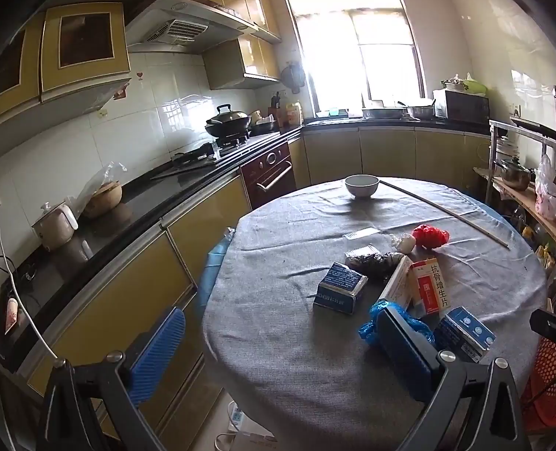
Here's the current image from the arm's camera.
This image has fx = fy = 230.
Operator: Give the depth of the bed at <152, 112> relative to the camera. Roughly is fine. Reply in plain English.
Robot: I can't find the bed in this picture.
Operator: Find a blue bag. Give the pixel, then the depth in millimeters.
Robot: <369, 331>, 269 mm
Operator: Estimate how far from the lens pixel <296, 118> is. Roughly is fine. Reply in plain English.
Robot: Pixel <296, 118> lies at roughly 1958 mm from the camera.
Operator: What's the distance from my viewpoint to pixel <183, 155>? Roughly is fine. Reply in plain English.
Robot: The z-distance from the camera to pixel <183, 155> is 951 mm.
